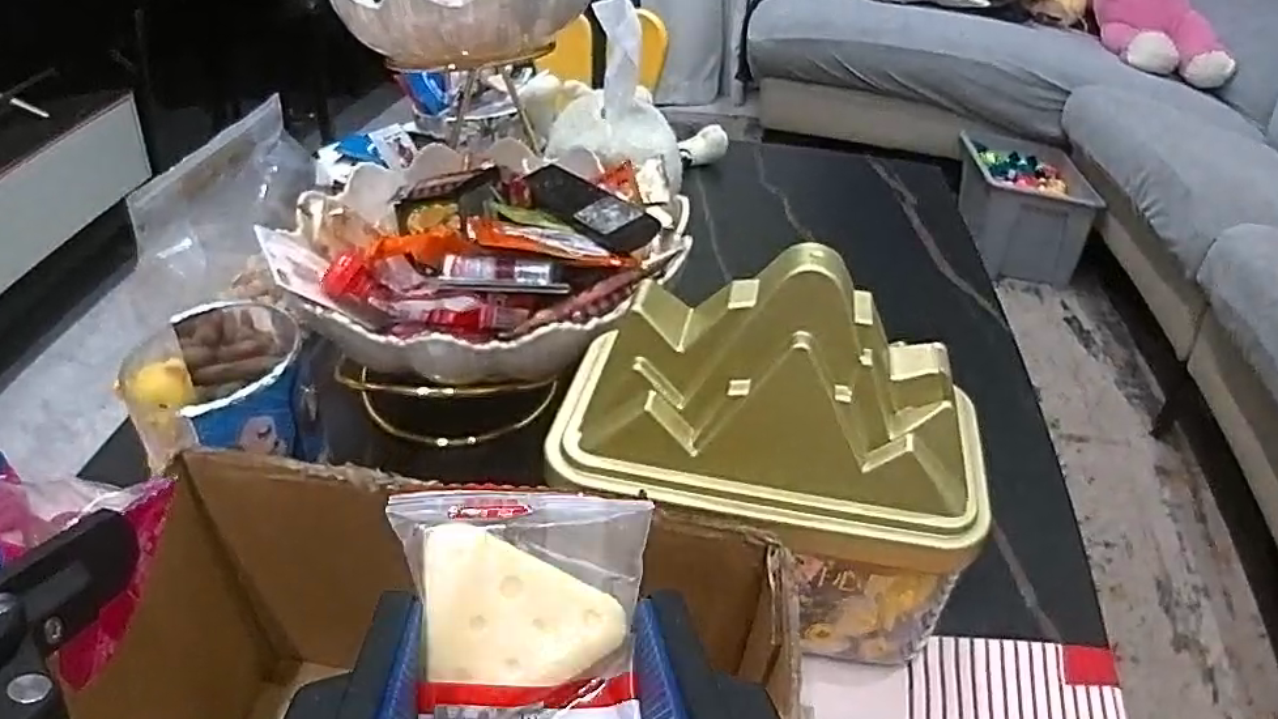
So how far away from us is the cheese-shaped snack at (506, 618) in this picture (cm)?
Roughly 11.7 cm.
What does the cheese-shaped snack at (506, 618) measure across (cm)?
Somewhere near 2.0 cm.
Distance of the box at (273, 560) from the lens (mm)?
321 mm from the camera.
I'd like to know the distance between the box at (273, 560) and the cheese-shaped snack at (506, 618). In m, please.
Close to 0.232 m.
